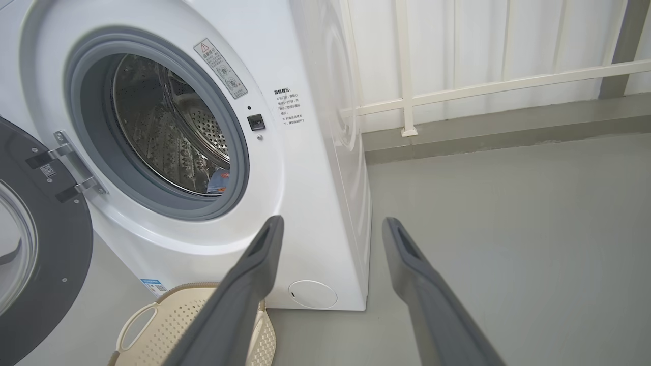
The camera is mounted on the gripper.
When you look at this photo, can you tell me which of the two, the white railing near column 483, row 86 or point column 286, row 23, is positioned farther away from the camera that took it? white railing near column 483, row 86
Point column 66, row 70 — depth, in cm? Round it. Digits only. 36
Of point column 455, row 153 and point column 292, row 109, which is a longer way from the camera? point column 455, row 153
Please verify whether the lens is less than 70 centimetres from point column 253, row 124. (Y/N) Y
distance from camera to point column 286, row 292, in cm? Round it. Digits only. 54
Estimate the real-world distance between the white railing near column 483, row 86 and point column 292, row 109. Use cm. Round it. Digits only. 103
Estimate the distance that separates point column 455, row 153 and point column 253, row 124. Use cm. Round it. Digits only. 96
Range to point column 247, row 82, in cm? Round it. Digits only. 33
